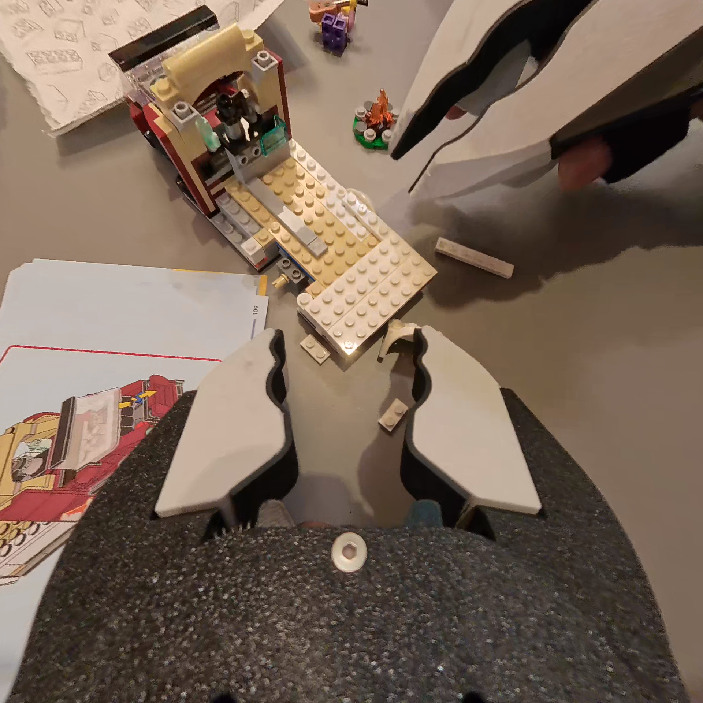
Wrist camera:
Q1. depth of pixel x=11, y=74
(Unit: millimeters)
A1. about 185 millimeters

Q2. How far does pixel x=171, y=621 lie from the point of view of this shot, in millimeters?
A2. about 42 millimeters

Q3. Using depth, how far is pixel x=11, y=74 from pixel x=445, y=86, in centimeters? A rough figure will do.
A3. about 27 centimeters

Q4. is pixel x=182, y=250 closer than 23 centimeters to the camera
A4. yes

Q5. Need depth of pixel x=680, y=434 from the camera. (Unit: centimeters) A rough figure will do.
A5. about 17 centimeters

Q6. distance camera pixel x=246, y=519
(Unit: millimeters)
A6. about 67 millimeters

